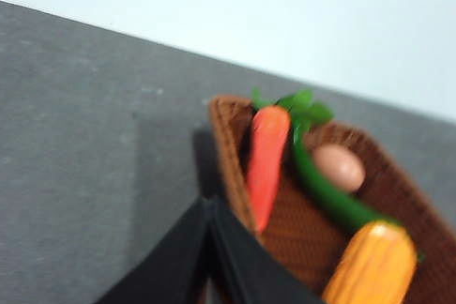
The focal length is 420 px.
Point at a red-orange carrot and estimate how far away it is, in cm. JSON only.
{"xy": [266, 161], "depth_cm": 38.9}
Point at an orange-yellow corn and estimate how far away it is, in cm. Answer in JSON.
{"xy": [370, 273], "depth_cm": 28.6}
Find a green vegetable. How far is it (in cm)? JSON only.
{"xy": [329, 194], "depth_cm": 40.5}
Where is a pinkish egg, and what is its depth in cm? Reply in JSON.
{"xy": [339, 165], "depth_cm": 43.9}
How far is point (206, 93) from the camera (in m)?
0.63
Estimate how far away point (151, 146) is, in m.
0.45
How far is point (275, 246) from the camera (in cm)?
34.6
